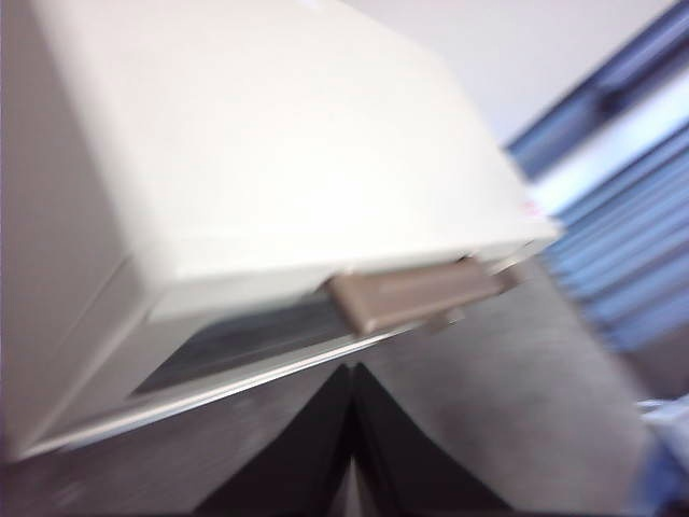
### The surface at column 185, row 485 and the surface at column 328, row 280: which of them is farther from the lens? Answer in a sentence.
Of the surface at column 185, row 485 and the surface at column 328, row 280, the one with the larger depth is the surface at column 185, row 485.

### How much distance separates the camera from the surface at column 283, row 449? Answer in a sentence.
The camera sees the surface at column 283, row 449 at a depth of 82 millimeters.

### Guess how far the surface at column 39, row 157 is from the lens. Answer in a sentence.
In this image, the depth of the surface at column 39, row 157 is roughly 161 millimeters.

### does the surface at column 159, row 383 sit further than 100 millimeters away from the lens
Return a boolean.
True

### Camera distance of the surface at column 184, row 249? Answer in a sentence.
The distance between the lens and the surface at column 184, row 249 is 134 millimeters.

### how far is it the surface at column 283, row 449 to the surface at column 39, row 157
Answer in a sentence.
A straight line from the surface at column 283, row 449 to the surface at column 39, row 157 would be 136 millimeters long.

### Quick one: depth of the surface at column 216, row 84? Answer in a sentence.
The z-distance from the camera to the surface at column 216, row 84 is 181 millimeters.

